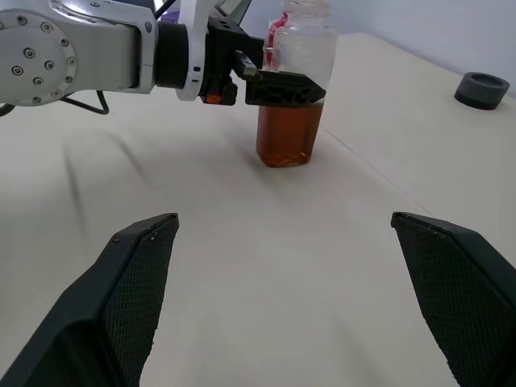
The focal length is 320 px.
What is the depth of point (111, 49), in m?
0.211
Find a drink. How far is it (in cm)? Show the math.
Position in the image: (289, 135)
Edges: (257, 135), (316, 135)
Span in the image = 316 − 257 = 59 px
Real span ≈ 5.8 cm
Depth = focal length × real span / span in the image = 320 × 5.8 / 59 = 31.5 cm
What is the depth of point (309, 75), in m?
0.272
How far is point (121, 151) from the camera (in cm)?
32.2
